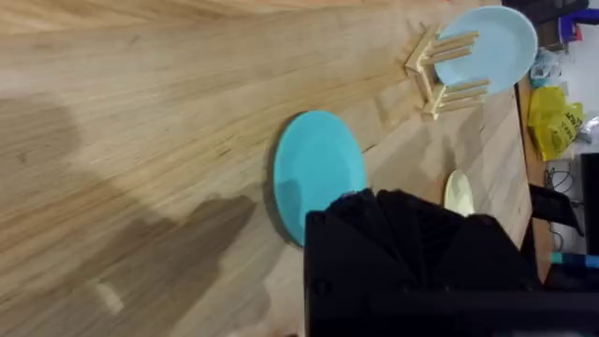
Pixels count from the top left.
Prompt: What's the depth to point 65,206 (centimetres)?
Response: Estimated at 15.3 cm.

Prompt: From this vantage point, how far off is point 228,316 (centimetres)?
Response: Approximately 21.1 cm.

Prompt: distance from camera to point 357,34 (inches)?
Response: 13.4 in, roughly.

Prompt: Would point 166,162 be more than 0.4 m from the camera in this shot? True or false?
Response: False.

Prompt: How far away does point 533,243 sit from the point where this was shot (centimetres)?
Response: I'd say 179.2 cm.

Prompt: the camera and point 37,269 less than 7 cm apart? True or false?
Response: False.

